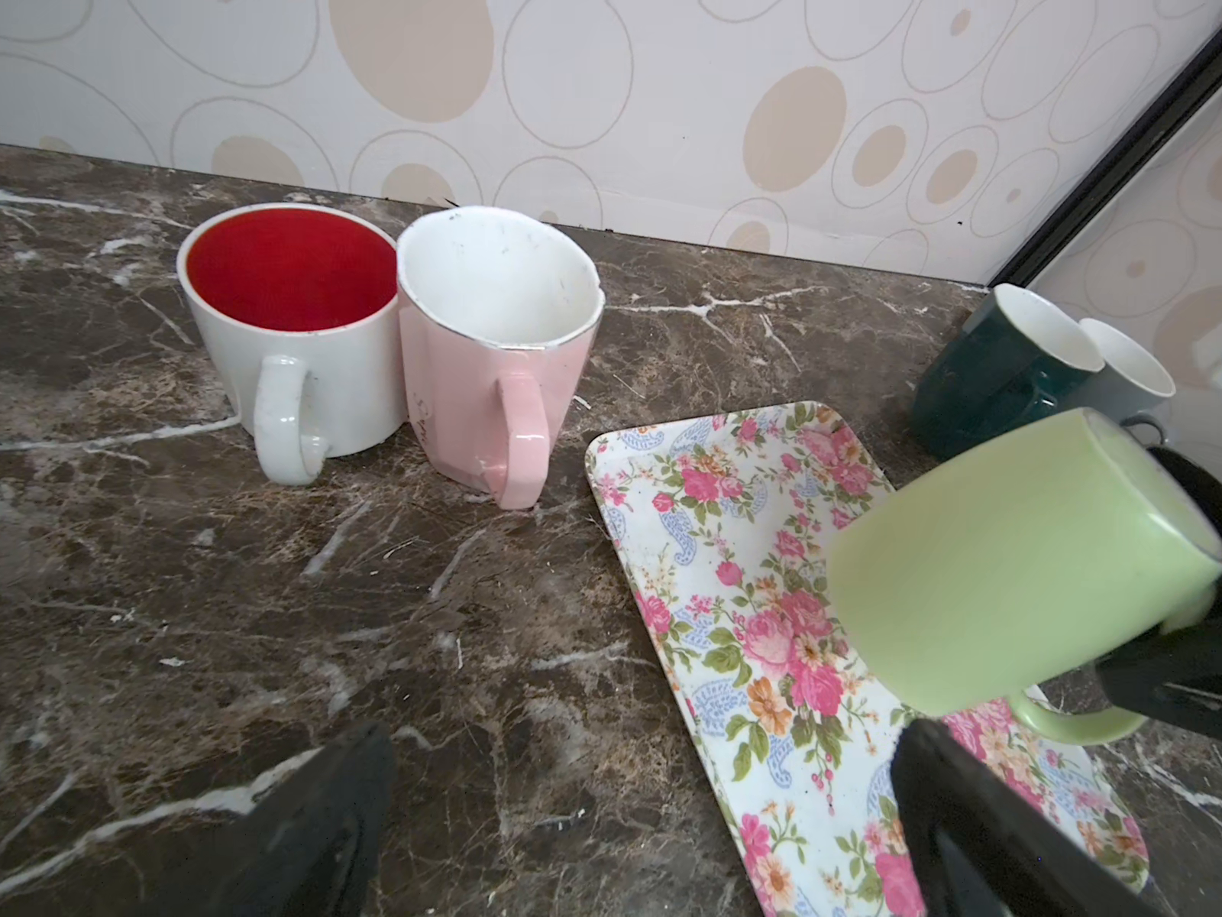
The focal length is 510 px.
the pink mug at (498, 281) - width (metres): 0.071
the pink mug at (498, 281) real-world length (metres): 0.117
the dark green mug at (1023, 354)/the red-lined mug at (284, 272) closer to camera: red-lined mug
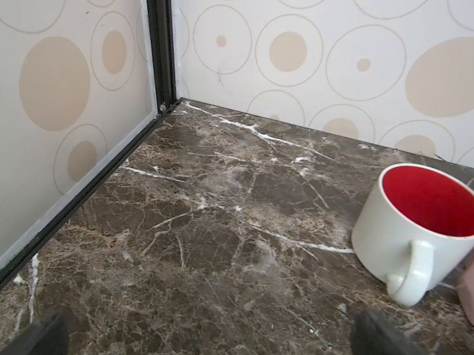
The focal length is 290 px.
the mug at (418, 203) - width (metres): 0.111
